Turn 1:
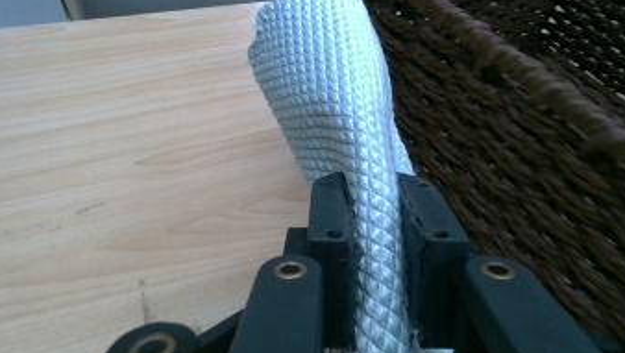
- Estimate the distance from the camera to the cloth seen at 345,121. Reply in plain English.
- It's about 0.097 m away.
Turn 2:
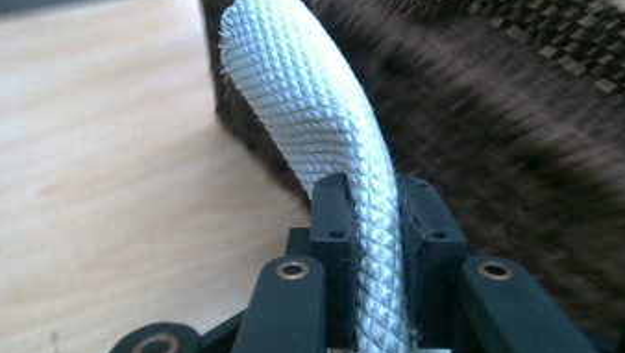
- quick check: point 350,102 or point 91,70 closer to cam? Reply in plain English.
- It's point 350,102.
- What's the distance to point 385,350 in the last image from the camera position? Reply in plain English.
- It's 0.078 m away.
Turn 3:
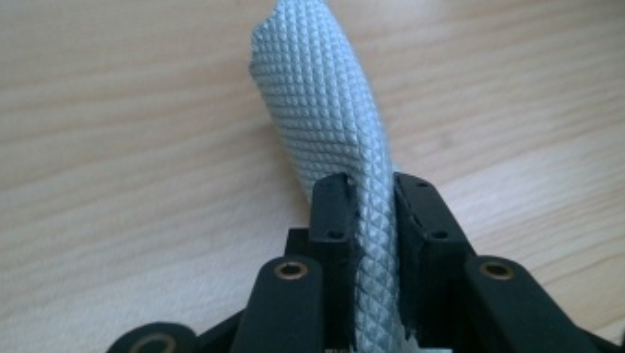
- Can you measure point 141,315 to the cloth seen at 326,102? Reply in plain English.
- ~0.086 m
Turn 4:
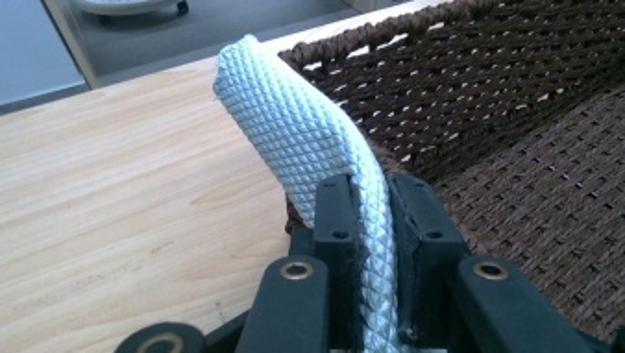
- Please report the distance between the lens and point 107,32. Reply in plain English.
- Estimated at 1.702 m.
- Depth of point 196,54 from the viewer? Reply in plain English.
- I'd estimate 1.560 m.
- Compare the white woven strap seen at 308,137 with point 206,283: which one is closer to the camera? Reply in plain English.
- Should be the white woven strap seen at 308,137.
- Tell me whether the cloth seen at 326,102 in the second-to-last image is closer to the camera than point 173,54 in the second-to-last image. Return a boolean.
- true
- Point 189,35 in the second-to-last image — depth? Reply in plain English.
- It's roughly 0.176 m from the lens.
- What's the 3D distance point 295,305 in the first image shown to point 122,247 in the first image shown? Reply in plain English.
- I'd say 0.174 m.
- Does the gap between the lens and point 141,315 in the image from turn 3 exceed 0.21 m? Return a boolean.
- false
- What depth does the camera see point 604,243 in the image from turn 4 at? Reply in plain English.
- 0.238 m or so.
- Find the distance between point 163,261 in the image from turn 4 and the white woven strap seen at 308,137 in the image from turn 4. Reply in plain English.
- About 0.162 m, straight-line.
